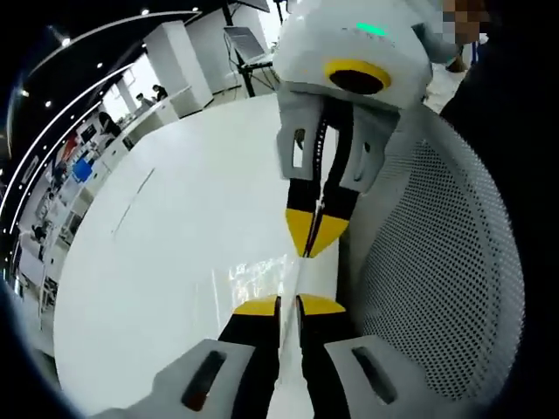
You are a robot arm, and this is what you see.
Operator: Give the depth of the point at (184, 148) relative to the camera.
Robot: Roughly 53.6 centimetres.
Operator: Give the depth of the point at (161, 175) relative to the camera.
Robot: Roughly 47.1 centimetres.
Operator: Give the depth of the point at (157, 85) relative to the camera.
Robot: Roughly 325.6 centimetres.
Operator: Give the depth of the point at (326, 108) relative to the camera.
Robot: Roughly 10.6 centimetres.
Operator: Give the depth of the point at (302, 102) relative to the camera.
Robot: Roughly 10.3 centimetres.
